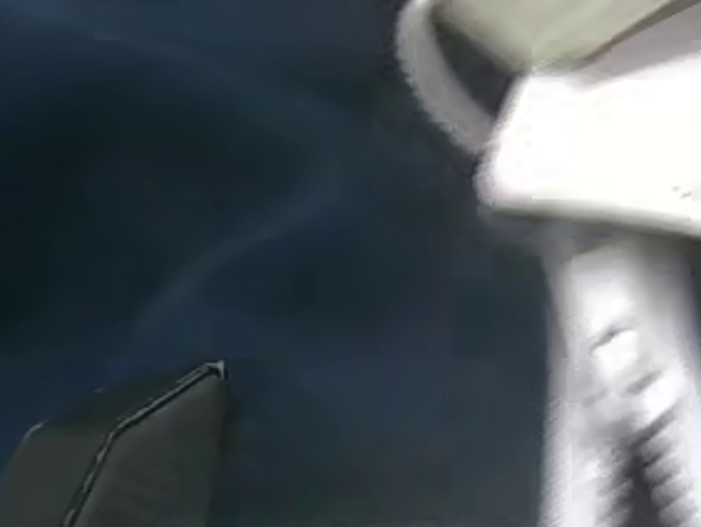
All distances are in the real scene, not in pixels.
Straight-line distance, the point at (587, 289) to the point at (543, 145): 2.0 cm.
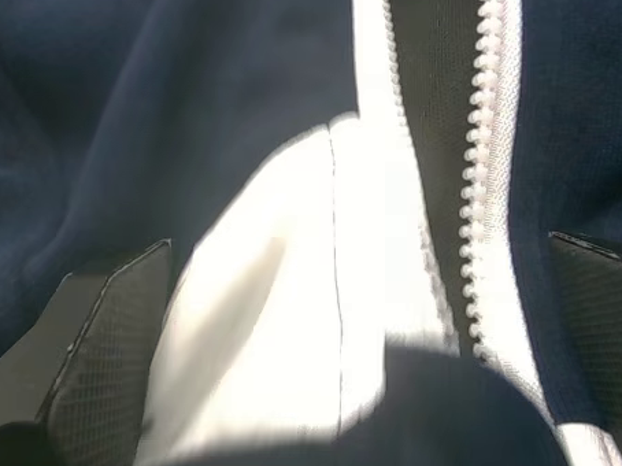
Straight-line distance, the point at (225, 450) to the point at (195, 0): 8.8 cm.
